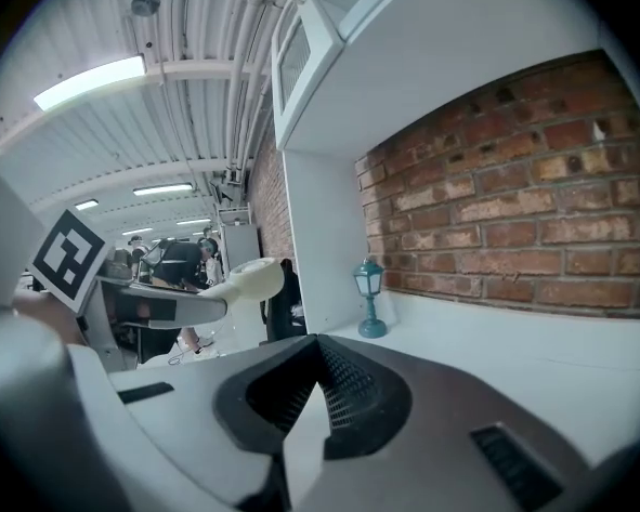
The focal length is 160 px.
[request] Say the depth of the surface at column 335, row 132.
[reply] Roughly 35.9 cm.
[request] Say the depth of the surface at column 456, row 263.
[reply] Roughly 35.2 cm.
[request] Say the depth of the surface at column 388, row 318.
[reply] Roughly 46.0 cm.
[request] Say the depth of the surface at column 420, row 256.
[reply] Roughly 44.0 cm.
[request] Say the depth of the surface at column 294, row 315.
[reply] Roughly 83.9 cm.
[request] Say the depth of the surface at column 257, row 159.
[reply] Roughly 231.7 cm.
